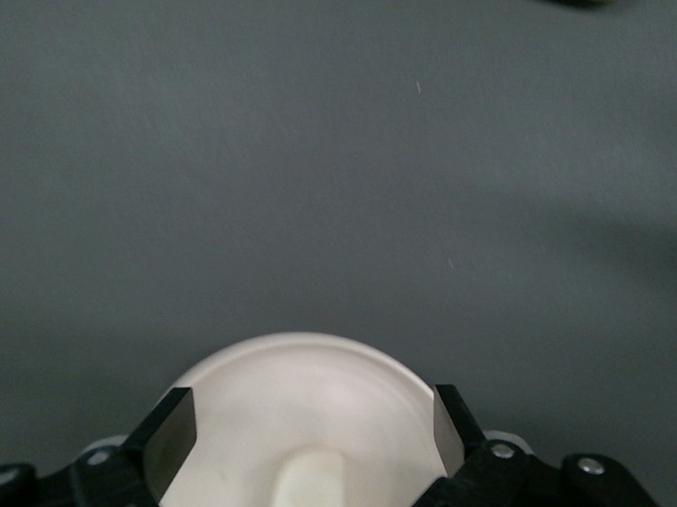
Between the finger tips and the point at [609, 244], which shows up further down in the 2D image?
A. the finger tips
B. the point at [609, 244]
A.
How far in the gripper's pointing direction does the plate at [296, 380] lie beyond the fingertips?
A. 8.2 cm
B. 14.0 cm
A.
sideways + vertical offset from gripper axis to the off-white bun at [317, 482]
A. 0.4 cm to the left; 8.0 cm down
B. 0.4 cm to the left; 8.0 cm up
A.
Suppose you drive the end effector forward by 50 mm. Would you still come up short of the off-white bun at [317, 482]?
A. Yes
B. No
A.
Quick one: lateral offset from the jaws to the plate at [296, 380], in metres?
0.017 m to the left
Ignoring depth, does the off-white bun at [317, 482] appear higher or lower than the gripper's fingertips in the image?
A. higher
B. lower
B.
